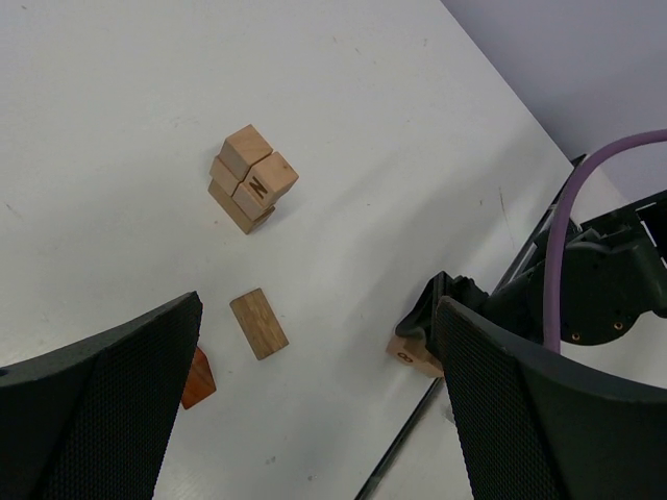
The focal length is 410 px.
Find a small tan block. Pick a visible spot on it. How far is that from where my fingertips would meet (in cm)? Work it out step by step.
Where the fingertips would meet: pixel (315, 301), depth ≈ 14.9 cm
Small tan block: pixel (244, 148), depth ≈ 33.5 cm
Forward = object depth - fingertip depth = 33.5 - 14.9 = 18.6 cm
Right of the fingertips ≈ -6.6 cm
Down from the fingertips ≈ -10.3 cm
Straight-line distance = sqrt(forward^2 + right^2 + down^2) = sqrt(18.6^2 + (-6.6)^2 + (-10.3)^2) = 22.3 cm
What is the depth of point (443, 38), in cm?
68.1
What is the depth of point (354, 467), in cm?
38.2
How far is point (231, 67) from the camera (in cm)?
46.6
